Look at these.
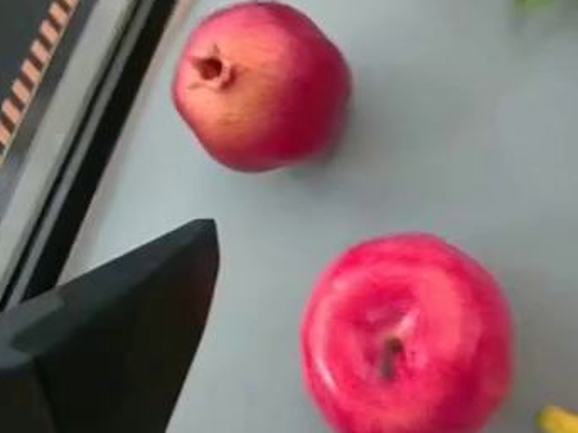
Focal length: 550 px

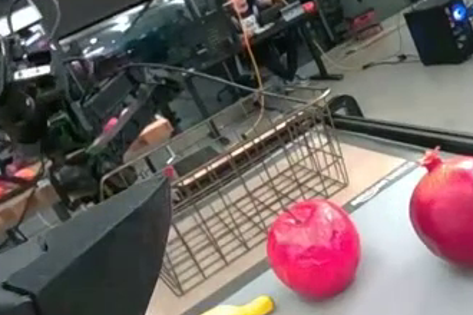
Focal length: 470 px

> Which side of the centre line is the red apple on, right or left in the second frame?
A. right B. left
A.
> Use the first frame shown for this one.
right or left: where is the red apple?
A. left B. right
B.
